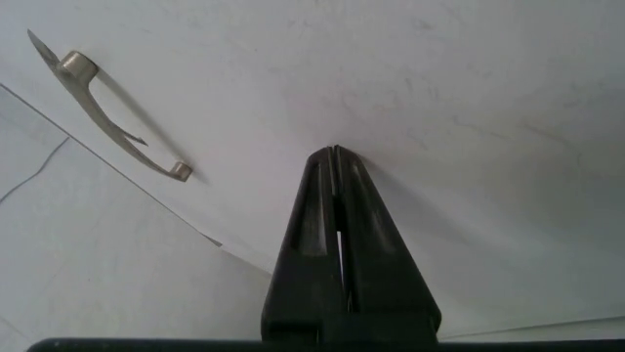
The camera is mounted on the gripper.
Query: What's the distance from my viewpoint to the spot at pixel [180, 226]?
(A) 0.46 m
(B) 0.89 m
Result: B
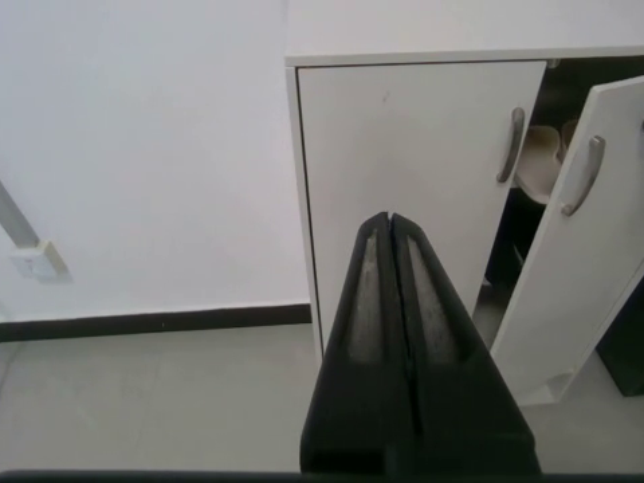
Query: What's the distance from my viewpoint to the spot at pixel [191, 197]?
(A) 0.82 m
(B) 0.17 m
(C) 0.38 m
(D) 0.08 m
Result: A
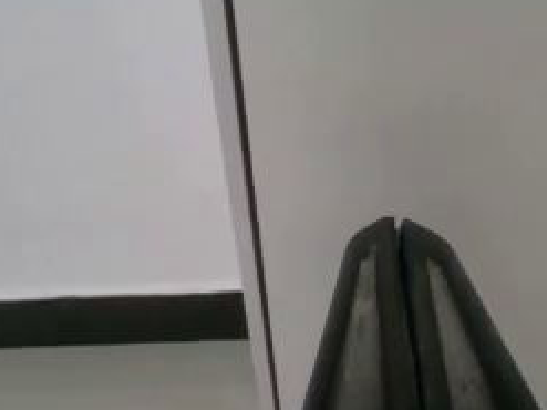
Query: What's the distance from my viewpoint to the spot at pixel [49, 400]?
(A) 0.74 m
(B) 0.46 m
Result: A
